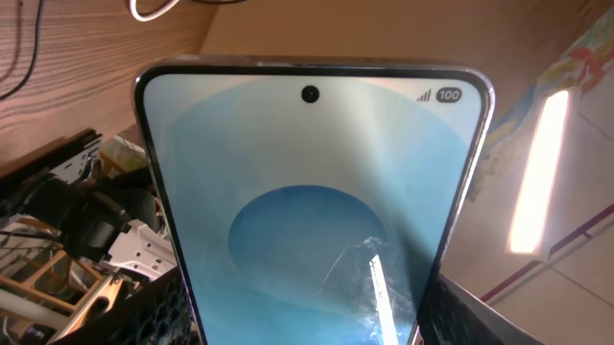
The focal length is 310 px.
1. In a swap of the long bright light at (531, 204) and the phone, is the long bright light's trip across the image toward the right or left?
left
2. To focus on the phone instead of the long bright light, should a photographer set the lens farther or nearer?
nearer
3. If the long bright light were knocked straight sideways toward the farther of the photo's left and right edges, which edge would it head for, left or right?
left
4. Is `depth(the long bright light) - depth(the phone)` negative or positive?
positive
